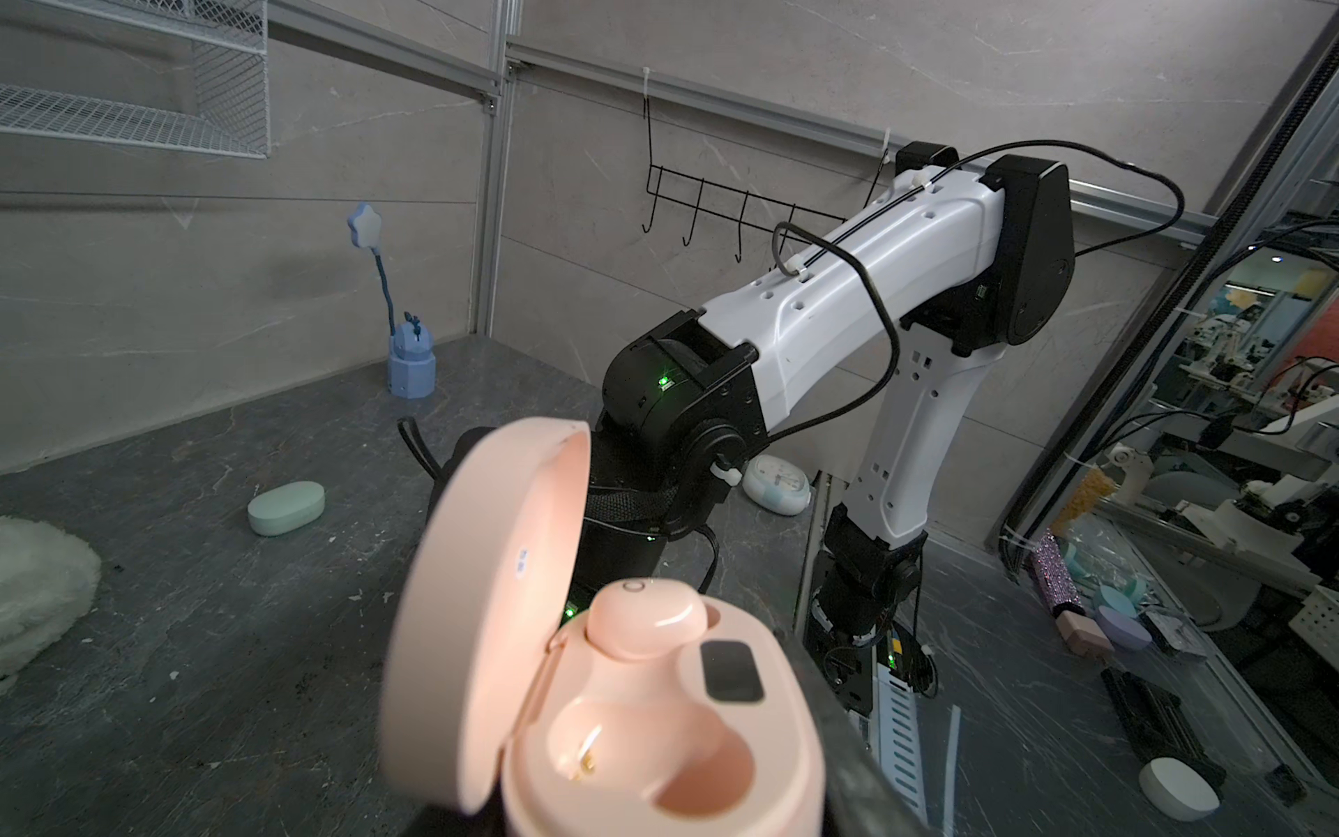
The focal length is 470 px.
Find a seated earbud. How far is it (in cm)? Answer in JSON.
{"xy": [648, 614], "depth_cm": 8.0}
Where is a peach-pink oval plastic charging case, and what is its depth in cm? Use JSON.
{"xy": [708, 751], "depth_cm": 6.0}
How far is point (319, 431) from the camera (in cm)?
57.9
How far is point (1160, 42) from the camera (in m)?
0.522
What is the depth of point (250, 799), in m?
0.288
